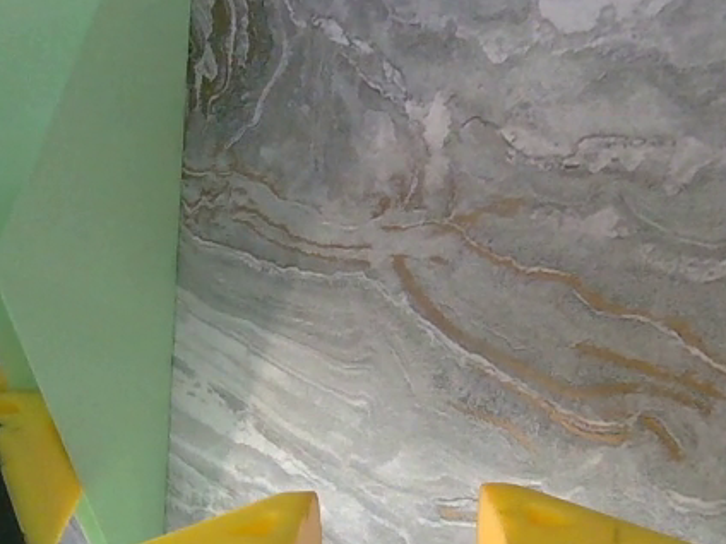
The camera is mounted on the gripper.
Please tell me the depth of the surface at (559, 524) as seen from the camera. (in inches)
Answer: 3.1 inches
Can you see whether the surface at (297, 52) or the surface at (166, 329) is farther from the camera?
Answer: the surface at (166, 329)
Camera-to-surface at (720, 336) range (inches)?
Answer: 3.7 inches
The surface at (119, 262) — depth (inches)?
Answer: 6.7 inches
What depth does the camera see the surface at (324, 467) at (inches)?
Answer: 5.9 inches
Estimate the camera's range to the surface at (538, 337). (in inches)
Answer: 4.5 inches
